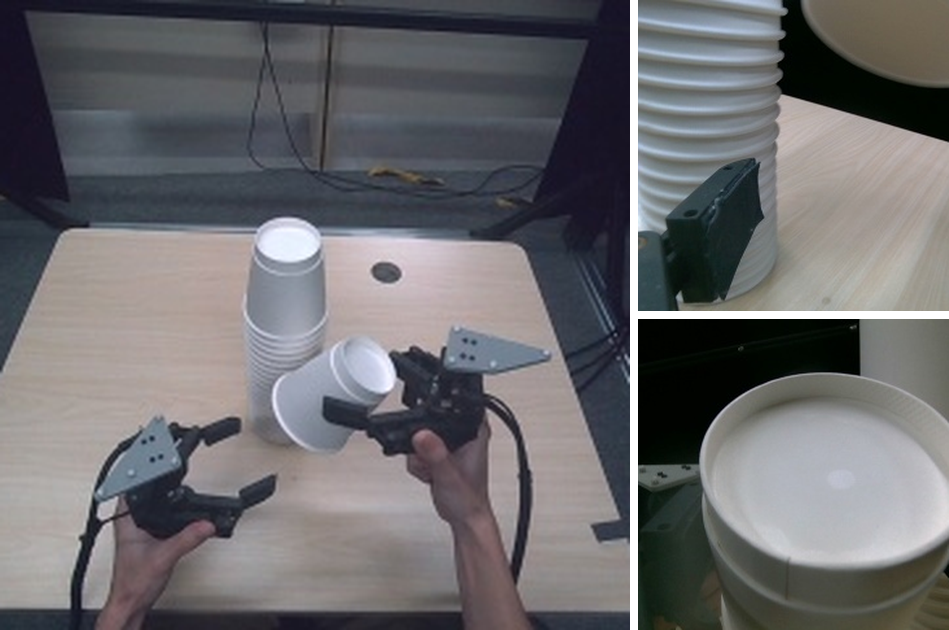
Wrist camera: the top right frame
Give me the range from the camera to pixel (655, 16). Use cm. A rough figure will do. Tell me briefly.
The photo places pixel (655, 16) at a depth of 13cm.
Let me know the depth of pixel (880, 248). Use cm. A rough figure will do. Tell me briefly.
The depth at pixel (880, 248) is 25cm.
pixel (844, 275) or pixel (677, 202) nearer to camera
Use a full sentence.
Between pixel (844, 275) and pixel (677, 202), the one more in the foreground is pixel (677, 202).
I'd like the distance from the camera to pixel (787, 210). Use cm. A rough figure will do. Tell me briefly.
The camera is separated from pixel (787, 210) by 29cm.
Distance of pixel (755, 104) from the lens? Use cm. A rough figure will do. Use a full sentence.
Relative to the camera, pixel (755, 104) sits at a depth of 15cm.
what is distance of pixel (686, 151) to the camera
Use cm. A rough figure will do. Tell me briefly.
In this image, the depth of pixel (686, 151) is roughly 15cm.
